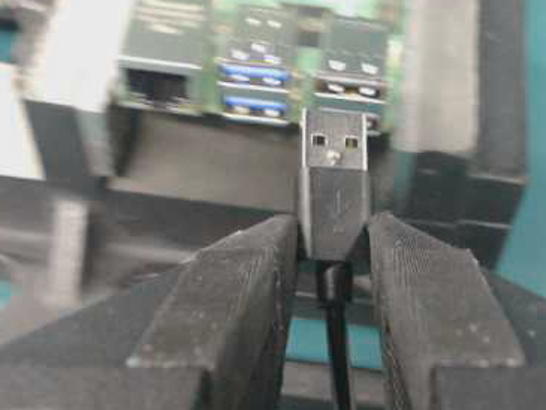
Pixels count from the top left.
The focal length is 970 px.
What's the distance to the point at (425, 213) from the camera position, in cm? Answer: I'd estimate 22.2 centimetres.
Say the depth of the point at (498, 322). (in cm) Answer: Somewhere near 9.9 centimetres.
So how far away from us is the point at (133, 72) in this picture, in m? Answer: 0.202 metres or so.
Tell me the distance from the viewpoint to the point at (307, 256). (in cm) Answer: Maybe 16.9 centimetres.
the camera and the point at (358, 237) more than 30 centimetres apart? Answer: no
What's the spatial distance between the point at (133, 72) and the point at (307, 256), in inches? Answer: roughly 2.3 inches
